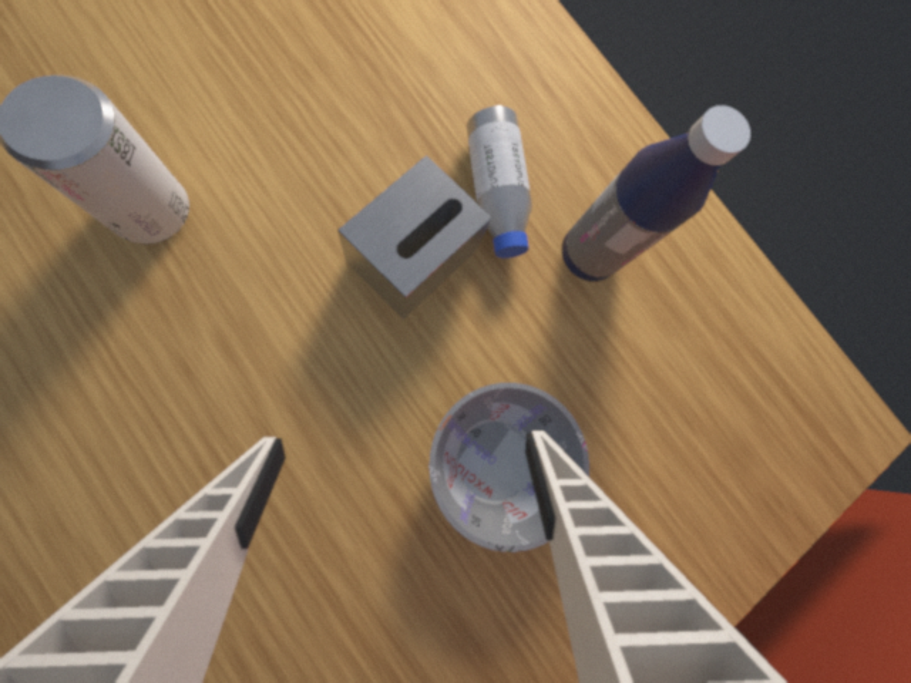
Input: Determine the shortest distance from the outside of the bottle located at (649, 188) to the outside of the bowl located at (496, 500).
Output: 12.7 cm
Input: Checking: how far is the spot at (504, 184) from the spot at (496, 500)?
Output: 26.9 cm
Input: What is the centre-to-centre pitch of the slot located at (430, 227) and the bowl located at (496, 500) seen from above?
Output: 19.0 cm
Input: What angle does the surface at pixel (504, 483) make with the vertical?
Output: 90 degrees
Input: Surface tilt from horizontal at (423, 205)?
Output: 0 degrees
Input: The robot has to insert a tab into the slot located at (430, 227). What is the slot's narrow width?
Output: 1.5 cm
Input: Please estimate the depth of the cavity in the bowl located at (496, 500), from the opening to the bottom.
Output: 5.3 cm
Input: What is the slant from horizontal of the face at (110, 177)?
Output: 90 degrees
